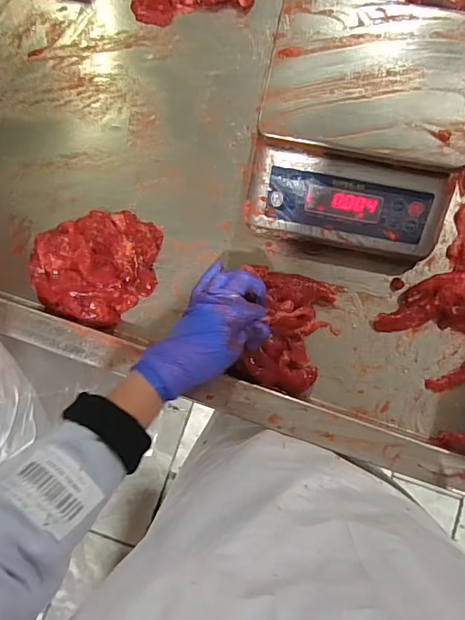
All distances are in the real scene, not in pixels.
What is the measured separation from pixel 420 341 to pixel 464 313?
6.0 cm

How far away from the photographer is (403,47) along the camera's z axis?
0.49 metres

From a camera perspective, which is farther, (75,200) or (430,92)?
(75,200)

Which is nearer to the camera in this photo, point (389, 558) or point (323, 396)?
point (389, 558)

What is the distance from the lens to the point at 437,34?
0.49 meters

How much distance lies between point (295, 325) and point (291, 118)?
0.735ft

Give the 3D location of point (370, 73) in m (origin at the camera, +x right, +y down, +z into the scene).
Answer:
(0.148, -0.252, 0.487)

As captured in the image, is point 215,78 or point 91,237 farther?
point 215,78

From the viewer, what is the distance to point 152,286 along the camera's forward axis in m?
0.58

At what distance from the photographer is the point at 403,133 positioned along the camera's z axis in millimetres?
478

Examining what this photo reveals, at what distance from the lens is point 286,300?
1.740 feet

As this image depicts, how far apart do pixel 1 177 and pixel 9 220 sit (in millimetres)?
61

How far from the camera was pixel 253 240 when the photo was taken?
58.1 centimetres

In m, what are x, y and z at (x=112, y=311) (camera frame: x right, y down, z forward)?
(-0.144, 0.002, 0.567)

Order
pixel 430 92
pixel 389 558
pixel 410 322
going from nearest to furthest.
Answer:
1. pixel 389 558
2. pixel 430 92
3. pixel 410 322

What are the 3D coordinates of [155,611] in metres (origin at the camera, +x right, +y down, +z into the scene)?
(-0.032, 0.127, 0.196)

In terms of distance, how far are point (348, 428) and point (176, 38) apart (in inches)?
22.41

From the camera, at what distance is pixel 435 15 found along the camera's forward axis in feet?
1.64

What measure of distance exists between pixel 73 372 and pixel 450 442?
0.52 m

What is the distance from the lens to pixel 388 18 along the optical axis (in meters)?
0.50

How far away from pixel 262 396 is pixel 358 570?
29.6cm

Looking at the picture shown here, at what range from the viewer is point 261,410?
0.51m

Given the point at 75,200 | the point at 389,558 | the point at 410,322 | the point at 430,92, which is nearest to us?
the point at 389,558
